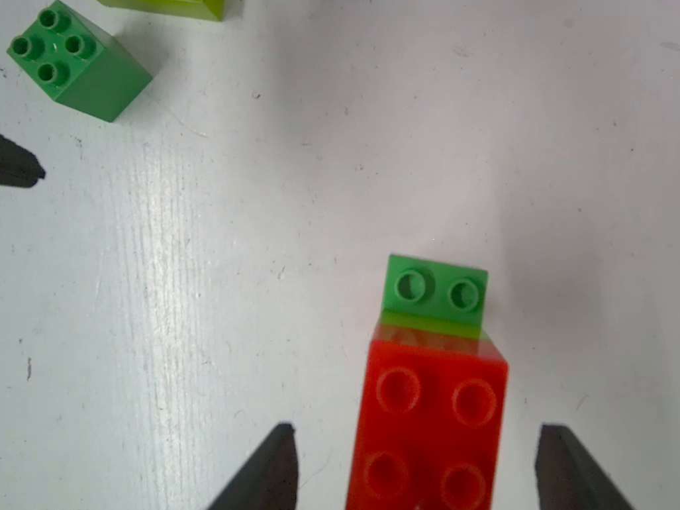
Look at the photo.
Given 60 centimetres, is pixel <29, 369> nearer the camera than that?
Yes.
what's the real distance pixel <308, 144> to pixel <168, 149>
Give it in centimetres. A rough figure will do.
Approximately 7 centimetres.
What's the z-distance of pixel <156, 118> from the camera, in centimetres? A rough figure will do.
Pixel <156, 118> sits about 25 centimetres away.
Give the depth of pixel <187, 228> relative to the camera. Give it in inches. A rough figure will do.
The depth is 10 inches.
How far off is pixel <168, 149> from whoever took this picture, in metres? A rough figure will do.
Approximately 0.25 metres.
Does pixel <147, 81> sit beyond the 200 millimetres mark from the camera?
Yes.
